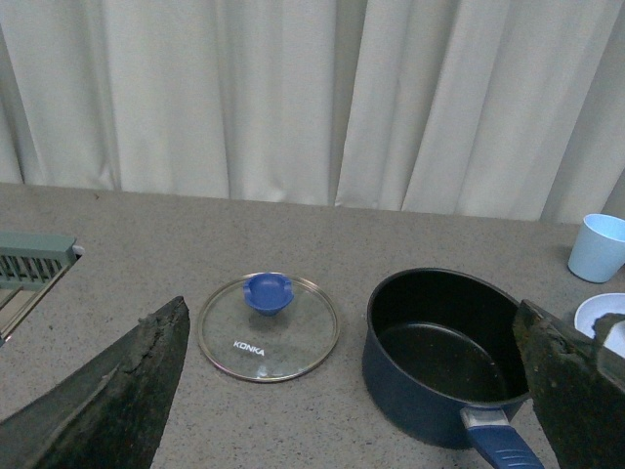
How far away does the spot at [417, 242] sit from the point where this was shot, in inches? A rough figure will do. 25in.
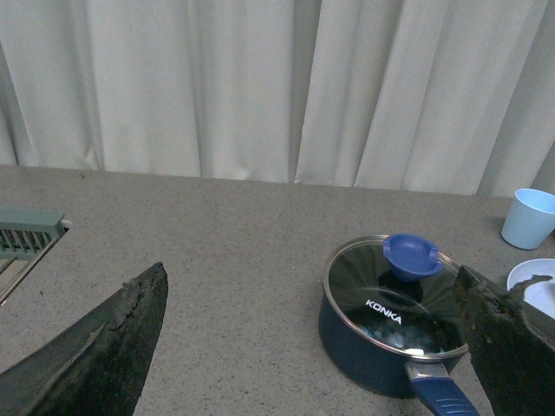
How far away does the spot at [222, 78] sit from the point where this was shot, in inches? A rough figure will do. 24in.
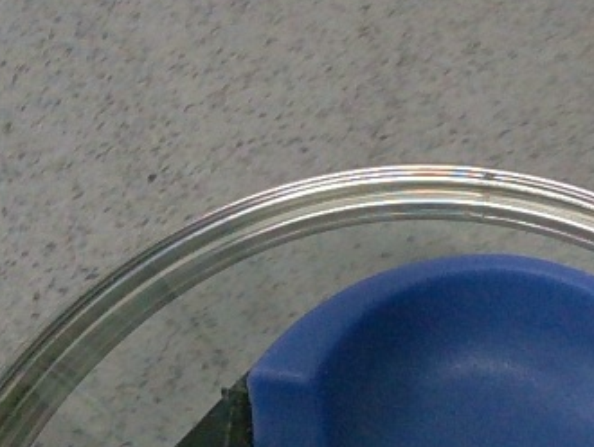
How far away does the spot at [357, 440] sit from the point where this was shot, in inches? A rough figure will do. 3in.
